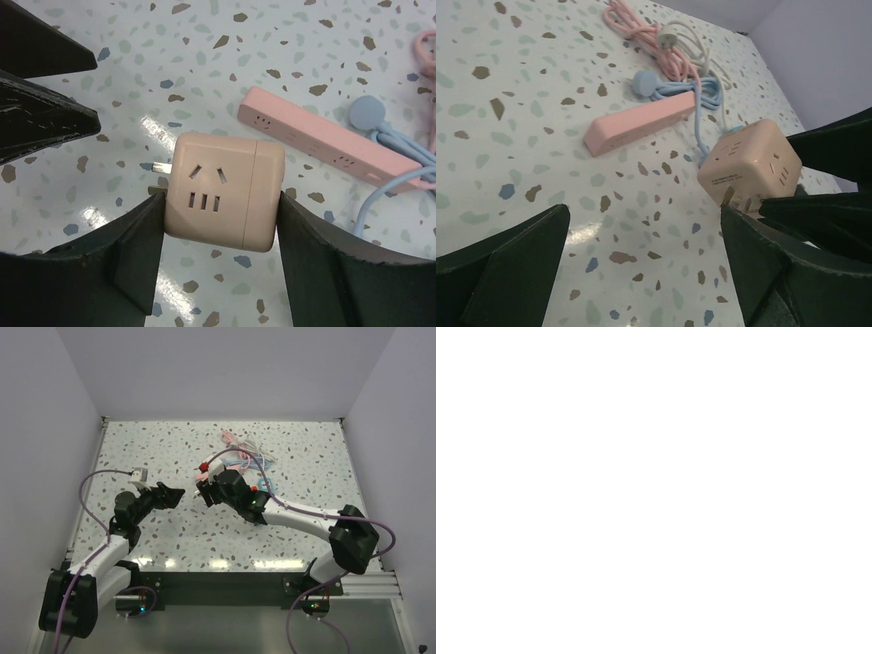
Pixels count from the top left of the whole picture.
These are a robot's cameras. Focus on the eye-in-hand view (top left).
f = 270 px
[request] Straight-line distance, the prongs at (x=157, y=167) to the pink power strip at (x=327, y=146)? Use a full sentence.
[reply] The distance separating the prongs at (x=157, y=167) and the pink power strip at (x=327, y=146) is roughly 0.184 m.
[request] What distance is the prongs at (x=157, y=167) from the camera at? Use a full sentence.
[reply] Seen from the camera, the prongs at (x=157, y=167) lies at a depth of 0.300 m.
[request] Distance of the pink power strip at (x=327, y=146) from the lens? Use a full sentence.
[reply] The distance from the camera to the pink power strip at (x=327, y=146) is 0.277 m.
